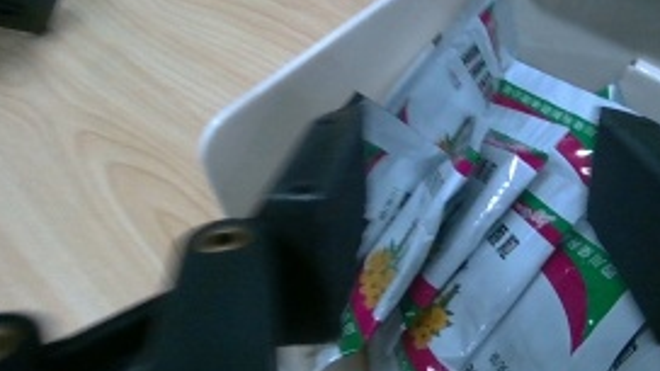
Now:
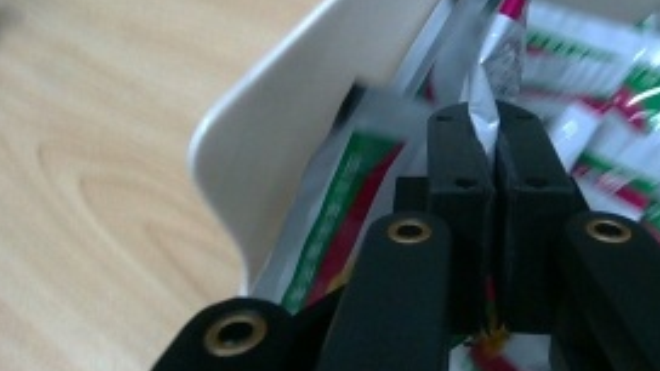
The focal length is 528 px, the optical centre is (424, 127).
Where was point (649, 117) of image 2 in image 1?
[591, 170]
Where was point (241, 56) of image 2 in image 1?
[263, 76]
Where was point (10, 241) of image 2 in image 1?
[42, 208]
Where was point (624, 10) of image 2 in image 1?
[588, 77]
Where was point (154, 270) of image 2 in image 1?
[158, 250]
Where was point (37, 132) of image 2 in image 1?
[79, 119]
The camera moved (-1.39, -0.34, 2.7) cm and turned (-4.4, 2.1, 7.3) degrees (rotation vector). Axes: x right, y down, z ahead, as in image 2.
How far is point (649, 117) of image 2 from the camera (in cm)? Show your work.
Match in image 1: (591, 170)
Lens distortion: small
Corrected for the turn = (591, 170) rotated by (4.4, -2.1, -7.3) degrees = (571, 109)
Shift in x = 571 − 649 = -78 px
Pixels from centre = 571 − 424 = 147 px
Depth = (focal length × move right − pixels from centre × move ahead) / shift = (528 × (-1.39) − 147 × 2.7) / (-78) = (-733.92 − 396.9) / (-78) = -1130.82 / (-78) = 14.5 cm
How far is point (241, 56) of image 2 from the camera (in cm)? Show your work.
Match in image 1: (263, 76)
Lens distortion: small
Corrected for the turn = (263, 76) rotated by (4.4, -2.1, -7.3) degrees = (232, 57)
Shift in x = 232 − 241 = -9 px, too small to triangulate
Depth ≈ 24.7 cm
